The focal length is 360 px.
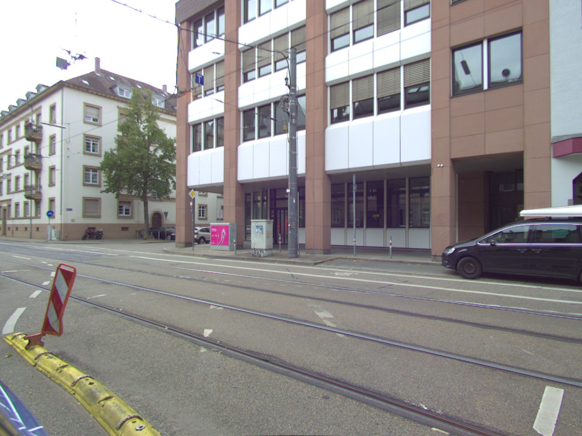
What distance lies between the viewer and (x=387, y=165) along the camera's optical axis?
15.0 meters

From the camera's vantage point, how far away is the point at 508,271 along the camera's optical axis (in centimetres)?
995

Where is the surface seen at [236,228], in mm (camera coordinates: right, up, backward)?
(-3055, -555, -20344)

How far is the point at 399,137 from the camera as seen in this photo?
14.6 m

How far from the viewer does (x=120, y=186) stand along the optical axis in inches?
1442

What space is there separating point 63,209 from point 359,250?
30.8 m

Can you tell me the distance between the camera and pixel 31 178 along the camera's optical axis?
41736 mm

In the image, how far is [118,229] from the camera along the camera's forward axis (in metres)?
39.9

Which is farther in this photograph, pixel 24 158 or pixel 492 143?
pixel 24 158

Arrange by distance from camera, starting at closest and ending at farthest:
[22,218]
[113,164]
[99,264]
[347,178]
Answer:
1. [99,264]
2. [347,178]
3. [113,164]
4. [22,218]

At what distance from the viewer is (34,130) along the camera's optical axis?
41.4 m

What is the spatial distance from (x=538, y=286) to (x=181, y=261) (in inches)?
531

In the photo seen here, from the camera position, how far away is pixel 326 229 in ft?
55.6

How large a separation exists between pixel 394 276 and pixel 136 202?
37.1 m

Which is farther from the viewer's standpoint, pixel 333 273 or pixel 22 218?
pixel 22 218

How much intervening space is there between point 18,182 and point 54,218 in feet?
45.9

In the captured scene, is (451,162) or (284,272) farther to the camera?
(451,162)

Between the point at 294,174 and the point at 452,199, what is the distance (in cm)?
641

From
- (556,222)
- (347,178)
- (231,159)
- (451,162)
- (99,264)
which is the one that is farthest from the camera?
(231,159)

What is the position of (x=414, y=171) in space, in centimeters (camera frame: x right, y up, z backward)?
(546, 201, -1604)

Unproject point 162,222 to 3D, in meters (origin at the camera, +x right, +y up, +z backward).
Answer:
(-15.50, -0.55, -44.01)

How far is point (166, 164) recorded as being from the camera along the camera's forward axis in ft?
121

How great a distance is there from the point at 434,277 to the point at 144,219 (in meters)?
32.4
